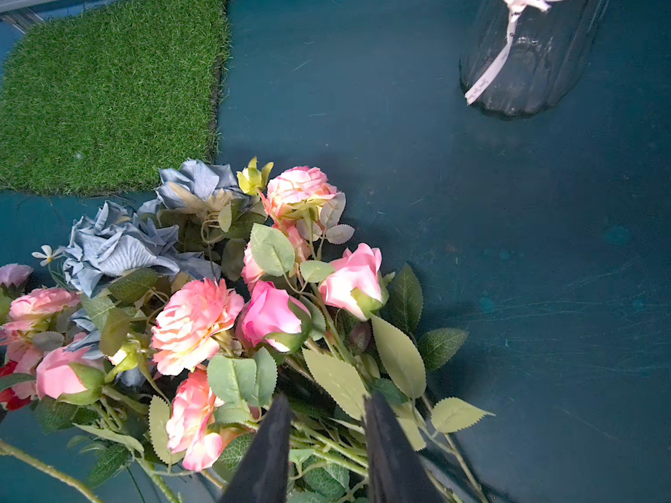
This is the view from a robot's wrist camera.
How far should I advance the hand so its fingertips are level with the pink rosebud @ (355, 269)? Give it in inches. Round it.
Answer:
approx. 6 in
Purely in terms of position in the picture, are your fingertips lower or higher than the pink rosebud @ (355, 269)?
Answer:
lower
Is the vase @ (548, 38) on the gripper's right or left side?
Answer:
right
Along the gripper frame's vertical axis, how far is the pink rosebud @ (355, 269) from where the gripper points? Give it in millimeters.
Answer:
42 mm down
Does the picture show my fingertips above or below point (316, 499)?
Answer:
above
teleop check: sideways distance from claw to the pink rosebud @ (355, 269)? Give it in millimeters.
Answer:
23 mm to the right
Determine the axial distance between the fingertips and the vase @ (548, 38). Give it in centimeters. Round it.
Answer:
approx. 19 cm
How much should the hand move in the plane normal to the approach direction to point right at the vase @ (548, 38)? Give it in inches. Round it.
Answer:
6 in to the right, then 5 in up
